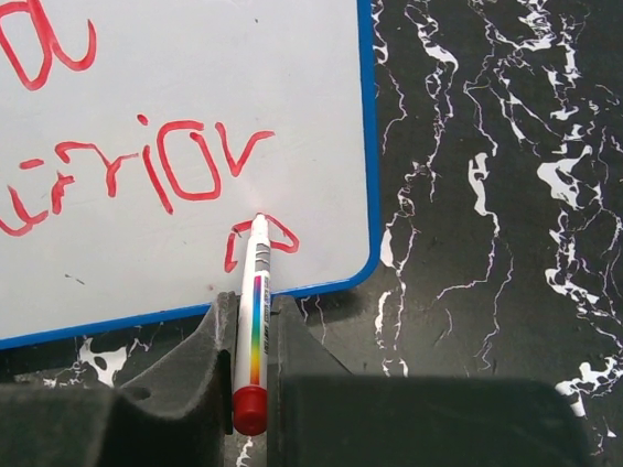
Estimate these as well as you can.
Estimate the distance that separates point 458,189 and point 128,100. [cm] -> 21.2 cm
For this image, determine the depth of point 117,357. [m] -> 0.255 m
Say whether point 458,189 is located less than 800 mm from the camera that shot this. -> yes
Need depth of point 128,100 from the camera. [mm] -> 200 mm
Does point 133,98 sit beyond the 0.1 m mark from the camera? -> yes
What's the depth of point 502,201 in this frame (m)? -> 0.315 m
